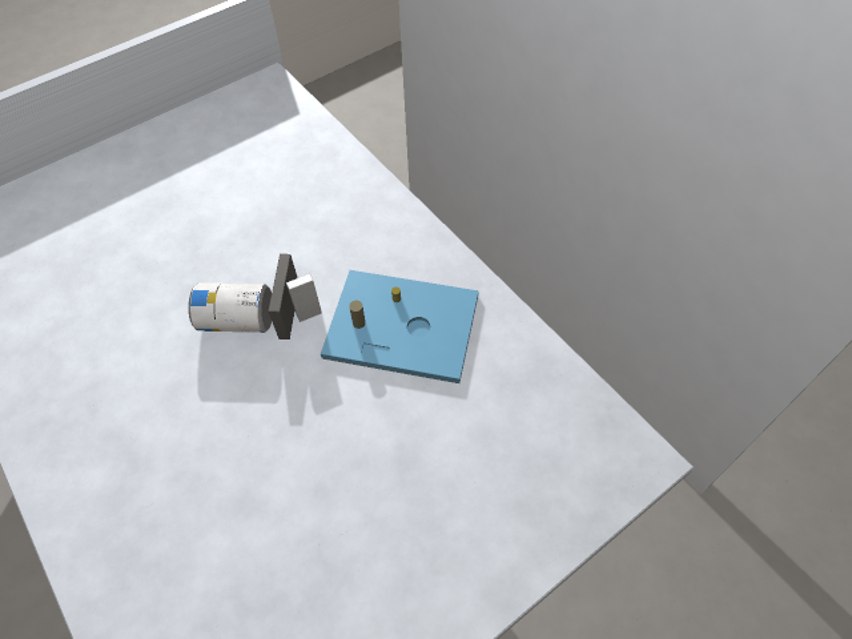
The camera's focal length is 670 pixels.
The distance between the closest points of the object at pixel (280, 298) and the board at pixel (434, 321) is 5.8 centimeters.
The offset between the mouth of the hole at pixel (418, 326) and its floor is 0.9 centimeters.
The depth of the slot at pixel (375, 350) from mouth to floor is 0.3 centimeters.
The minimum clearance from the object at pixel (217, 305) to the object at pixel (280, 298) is 1.5 centimeters.
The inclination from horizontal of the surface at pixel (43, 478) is 0 deg.
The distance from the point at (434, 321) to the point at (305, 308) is 20.0 centimeters.
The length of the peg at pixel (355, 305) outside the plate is 4.7 centimeters.
